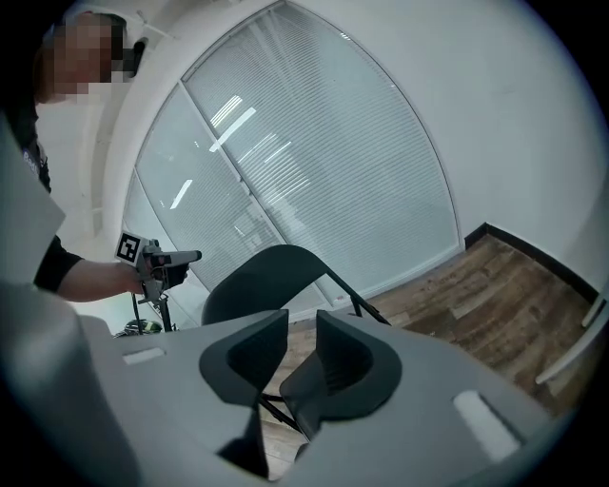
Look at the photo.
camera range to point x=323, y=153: 726mm
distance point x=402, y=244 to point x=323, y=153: 754mm
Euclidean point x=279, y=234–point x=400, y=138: 934mm
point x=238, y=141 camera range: 775mm
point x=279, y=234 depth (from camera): 944mm
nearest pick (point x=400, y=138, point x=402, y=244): point x=400, y=138
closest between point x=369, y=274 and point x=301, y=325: point x=369, y=274
